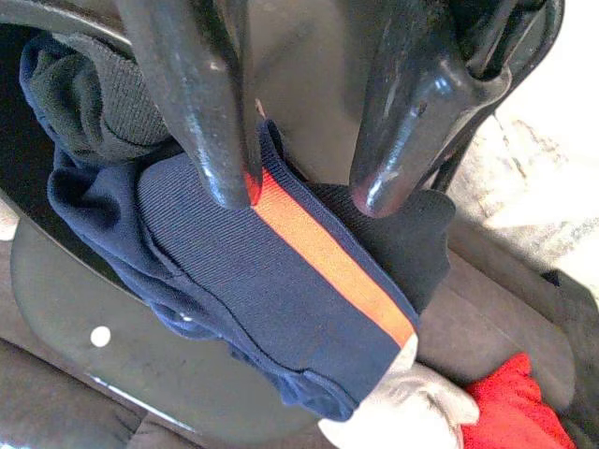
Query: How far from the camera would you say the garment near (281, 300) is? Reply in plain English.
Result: The camera is separated from the garment near (281, 300) by 165 millimetres.
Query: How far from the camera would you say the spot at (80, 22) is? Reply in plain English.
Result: The camera is separated from the spot at (80, 22) by 108 millimetres.
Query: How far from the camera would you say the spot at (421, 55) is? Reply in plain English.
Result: The camera is separated from the spot at (421, 55) by 61 millimetres.
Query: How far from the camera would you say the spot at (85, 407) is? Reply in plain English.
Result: The camera is separated from the spot at (85, 407) by 820 millimetres.
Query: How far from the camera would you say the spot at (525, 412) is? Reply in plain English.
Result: The camera is separated from the spot at (525, 412) by 591 millimetres.
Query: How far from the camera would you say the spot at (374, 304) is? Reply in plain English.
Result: The camera is separated from the spot at (374, 304) by 173 millimetres.
